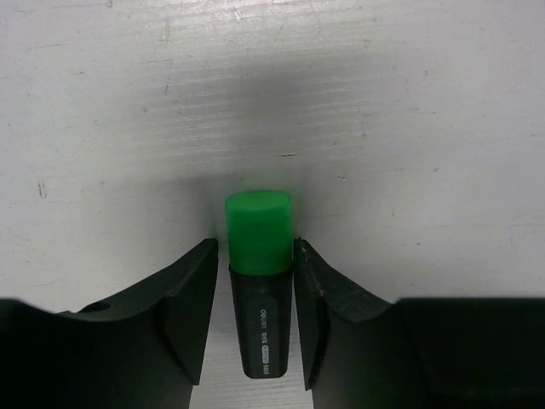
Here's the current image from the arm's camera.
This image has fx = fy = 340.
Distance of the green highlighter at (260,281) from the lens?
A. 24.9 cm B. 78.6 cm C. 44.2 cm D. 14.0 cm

D

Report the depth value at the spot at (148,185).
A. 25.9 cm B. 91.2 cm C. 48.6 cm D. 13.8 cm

D

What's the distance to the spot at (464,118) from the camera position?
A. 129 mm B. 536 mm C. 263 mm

A

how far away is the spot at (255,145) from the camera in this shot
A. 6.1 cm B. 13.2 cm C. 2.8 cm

B

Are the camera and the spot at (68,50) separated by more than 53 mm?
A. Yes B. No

A

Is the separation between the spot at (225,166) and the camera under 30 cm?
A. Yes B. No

A

